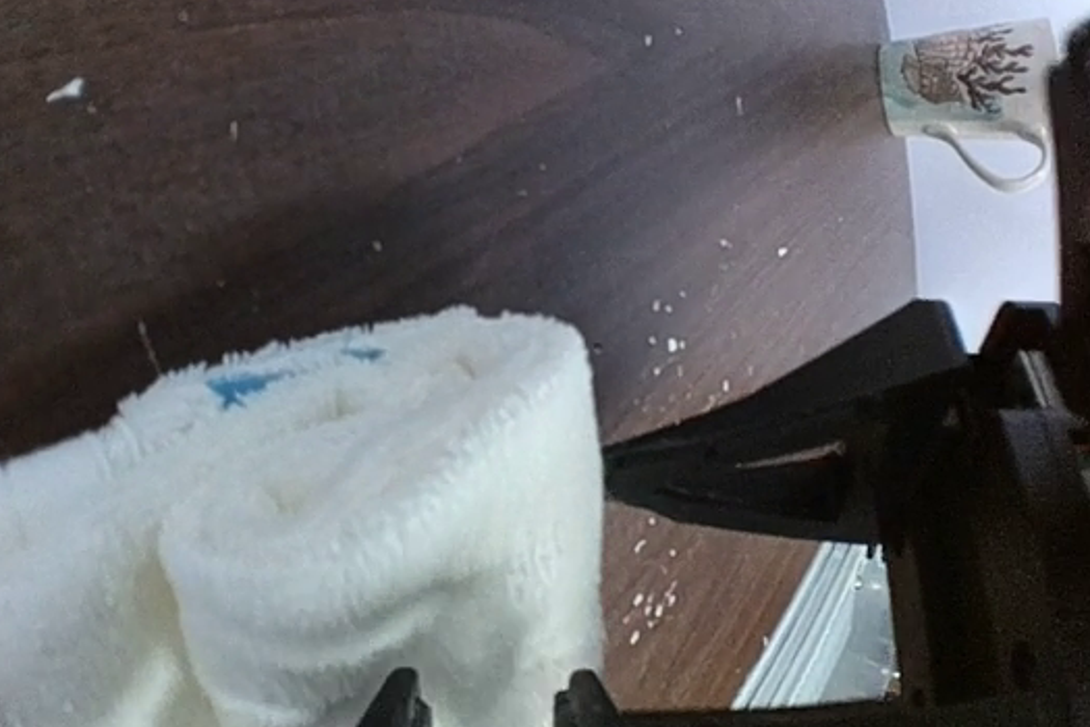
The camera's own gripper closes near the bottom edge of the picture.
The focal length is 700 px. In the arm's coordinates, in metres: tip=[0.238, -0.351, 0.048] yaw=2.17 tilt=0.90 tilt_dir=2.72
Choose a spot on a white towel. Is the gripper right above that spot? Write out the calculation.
White towel: pixel (366, 505)
Spot straight below the gripper: (489, 698)
Offset right in the picture ≈ -0.021 m
Offset up in the picture ≈ 0.034 m
Picture right, in the arm's axes = (cos(yaw), sin(yaw)) = (cos(2.17), sin(2.17)) = (-0.564, 0.826)
Picture up, in the arm's axes = (-sin(yaw), cos(yaw)) = (-0.826, -0.564)
Move = offset right × picture right + offset up × picture up = -0.021 × (-0.564, 0.826) + 0.034 × (-0.826, -0.564) = (-0.016, -0.037) m
Target = tip + move = (0.238, -0.351) + (-0.016, -0.037) = (0.222, -0.388) m
Length of the move = √((-0.016)² + (-0.037)²) = 0.040 m
Lined up (within 0.02 m)? 0.040 ≥ 0.02, so no
